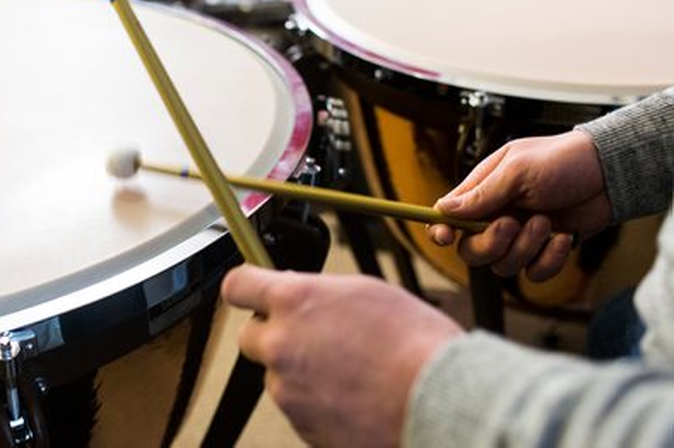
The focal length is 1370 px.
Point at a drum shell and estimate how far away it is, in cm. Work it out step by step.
Pixel: (437, 163)
Opposite edges: (334, 60), (635, 282)
Size in pixels = √((635 - 334)² + (282 - 60)²) = 374 px
Physical size ≈ 42.6 cm
Distance = focal length · physical size / size in pixels = 1370 · 42.6 / 374 = 156.0 cm
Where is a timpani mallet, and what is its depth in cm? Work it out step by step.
Pixel: (291, 190)
Opposite edges: (110, 159), (486, 224)
Size in pixels = √((486 - 110)² + (224 - 159)²) = 382 px
Physical size ≈ 32.0 cm
Distance = focal length · physical size / size in pixels = 1370 · 32.0 / 382 = 114.8 cm
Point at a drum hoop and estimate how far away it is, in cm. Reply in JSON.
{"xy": [329, 31], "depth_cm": 157.8}
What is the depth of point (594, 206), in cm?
125.8
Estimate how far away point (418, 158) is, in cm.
158.2
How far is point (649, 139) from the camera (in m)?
1.231
